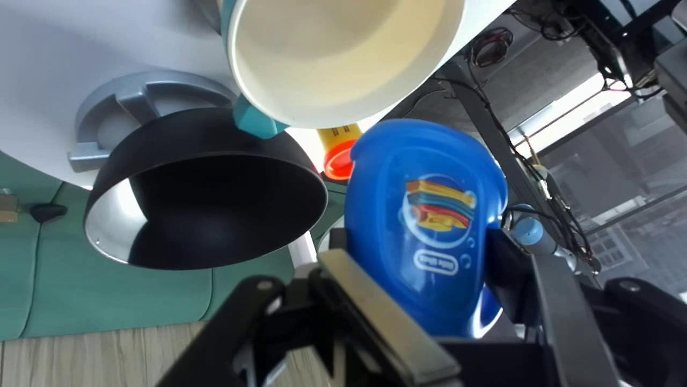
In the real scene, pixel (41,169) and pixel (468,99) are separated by 1775 millimeters, point to point.
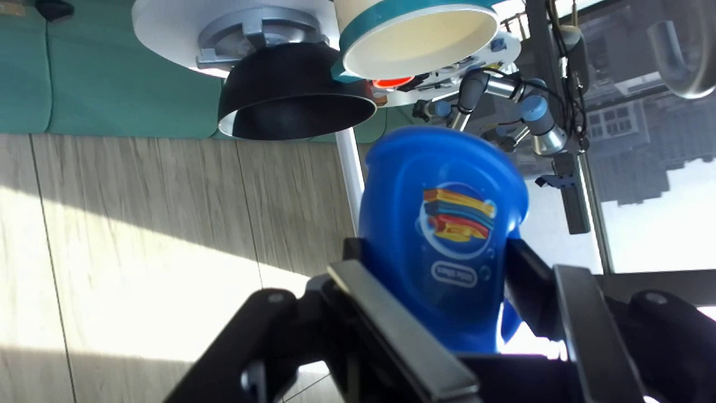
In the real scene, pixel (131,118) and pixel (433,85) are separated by 1531 millimeters, point to point.
